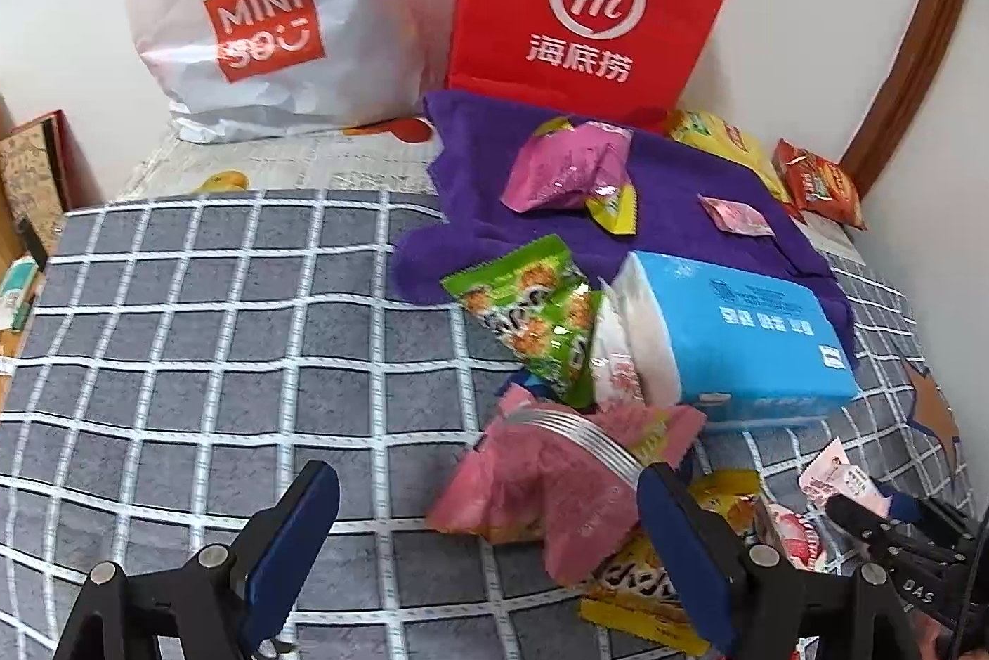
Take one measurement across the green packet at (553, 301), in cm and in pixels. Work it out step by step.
True span ~ 4.9 cm
Edge pixels: (510, 348), (581, 273)
Apparent span = sqrt((581 - 510)**2 + (348 - 273)**2) = 103 px
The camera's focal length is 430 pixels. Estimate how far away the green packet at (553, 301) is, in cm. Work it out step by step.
Distance from the camera = focal length * true span / apparent span = 430 * 4.9 / 103 = 20.5 cm
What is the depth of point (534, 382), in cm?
21.7
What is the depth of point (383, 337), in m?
0.216
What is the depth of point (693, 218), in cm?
34.2
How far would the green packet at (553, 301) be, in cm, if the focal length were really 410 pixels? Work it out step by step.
Distance from the camera = focal length * true span / apparent span = 410 * 4.9 / 103 = 19.5 cm
